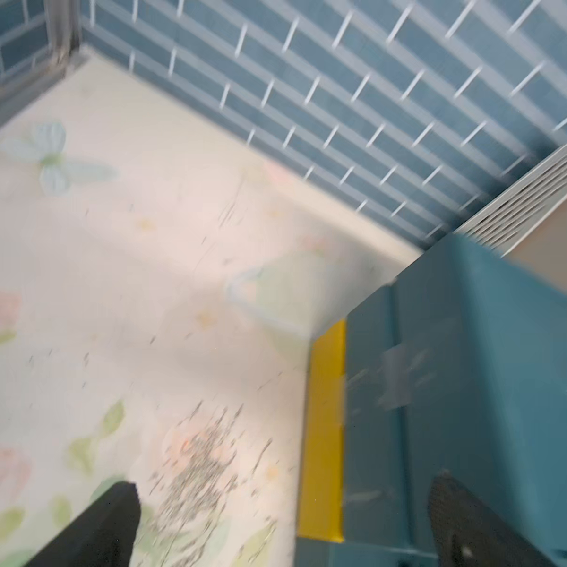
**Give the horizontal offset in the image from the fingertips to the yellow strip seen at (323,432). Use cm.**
Right: 4.0 cm.

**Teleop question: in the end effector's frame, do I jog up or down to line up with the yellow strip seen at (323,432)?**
Down.

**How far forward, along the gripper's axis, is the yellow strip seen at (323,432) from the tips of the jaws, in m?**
0.169 m.

